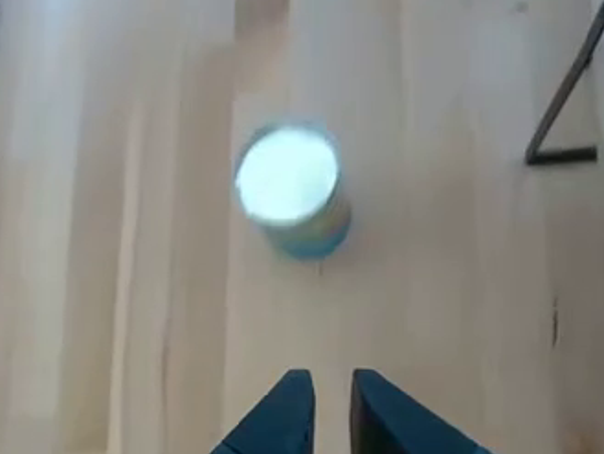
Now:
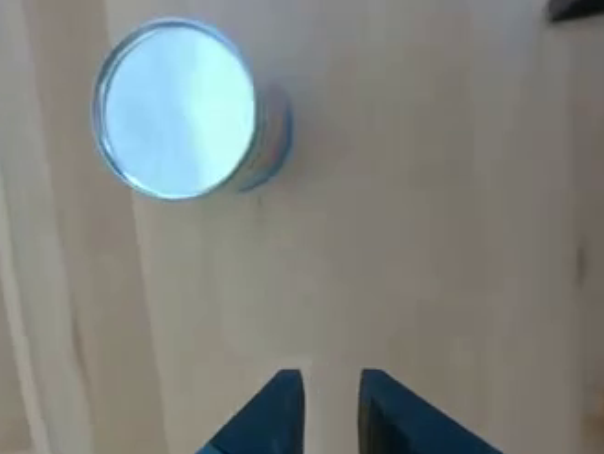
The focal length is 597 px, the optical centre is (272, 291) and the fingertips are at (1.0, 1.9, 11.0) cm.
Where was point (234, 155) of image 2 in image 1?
[320, 204]
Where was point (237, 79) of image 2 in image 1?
[328, 160]
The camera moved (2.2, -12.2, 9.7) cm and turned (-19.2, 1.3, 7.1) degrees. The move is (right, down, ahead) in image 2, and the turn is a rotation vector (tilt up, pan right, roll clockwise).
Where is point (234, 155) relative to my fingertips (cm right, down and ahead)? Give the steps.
Same point in image 1: (320, 204)
Lens distortion: small
With the camera's turn undone = (320, 204) rotated by (19.2, -1.3, -7.1) degrees = (285, -24)
Disparity in y = -24 − 155 = -179 px
Pixels from centre = -24 − 291 = -315 px
Depth = (focal length × move down − pixels from centre × move ahead) / disparity = (597 × (-12.2) − (-315) × 9.7) / (-179) = (-7283.4 − (-3055.5)) / (-179) = -4227.9 / (-179) = 23.6 cm
Right of the camera = (x − centre x) × depth / focal length = (234 − 272) × 23.6 / 597 = -1.5 cm
Down from the camera = (y − centre y) × depth / focal length = (155 − 291) × 23.6 / 597 = -5.4 cm
Offset = (right, down, depth) − fingertips = (-1.5, -5.4, 23.6) − (1.0, 1.9, 11.0) = (-2.5, -7.3, 12.6) cm
Would closing now pinch that exact spot? no
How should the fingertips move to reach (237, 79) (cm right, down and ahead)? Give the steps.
Same point in image 1: (328, 160)
Lens distortion: small
With the camera's turn undone = (328, 160) rotated by (19.2, -1.3, -7.1) degrees = (289, -81)
Disparity in y = -81 − 79 = -160 px
Pixels from centre = -81 − 291 = -372 px
Depth = (focal length × move down − pixels from centre × move ahead) / disparity = (597 × (-12.2) − (-372) × 9.7) / (-160) = (-7283.4 − (-3608.4)) / (-160) = -3675 / (-160) = 23.0 cm
Right of the camera = (x − centre x) × depth / focal length = (237 − 272) × 23.0 / 597 = -1.3 cm
Down from the camera = (y − centre y) × depth / focal length = (79 − 291) × 23.0 / 597 = -8.2 cm
Offset = (right, down, depth) − fingertips = (-1.3, -8.2, 23.0) − (1.0, 1.9, 11.0) = (-2.3, -10.1, 12.0) cm
Would closing now pinch that exact spot? no
